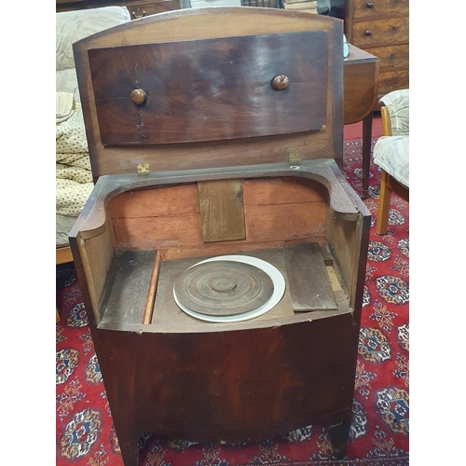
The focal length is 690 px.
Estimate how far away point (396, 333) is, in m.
2.11
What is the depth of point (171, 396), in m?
1.53
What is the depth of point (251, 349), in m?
1.46
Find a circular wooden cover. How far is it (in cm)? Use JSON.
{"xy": [223, 288], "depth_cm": 166.4}
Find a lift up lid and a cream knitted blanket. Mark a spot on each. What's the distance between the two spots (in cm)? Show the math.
Lift up lid: at (212, 89), depth ≈ 163.7 cm
Cream knitted blanket: at (71, 157), depth ≈ 231.5 cm
Difference in the image plane ≈ 50.3 cm
Depth difference = 231.5 − 163.7 = 67.8 cm
Total distance = √(difference in the image plane² + depth difference²) = √(50.3² + 67.8²) = 84.4 cm
